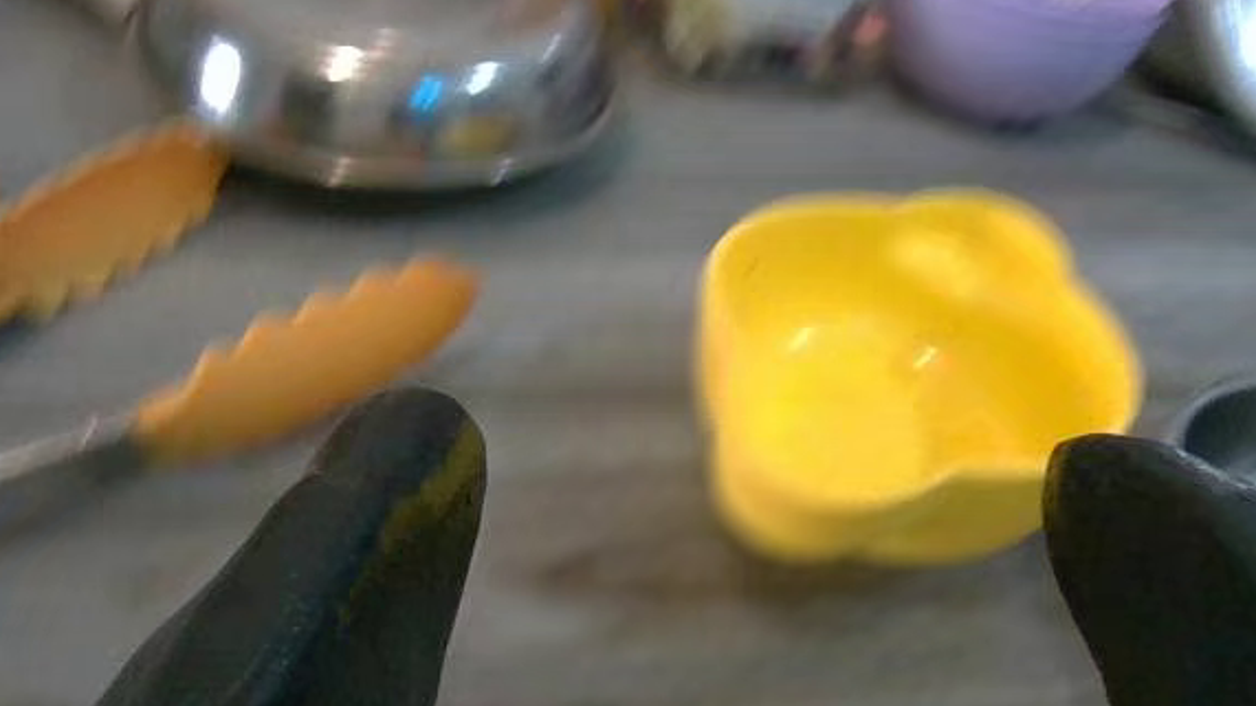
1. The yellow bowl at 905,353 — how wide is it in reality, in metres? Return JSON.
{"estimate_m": 0.113}
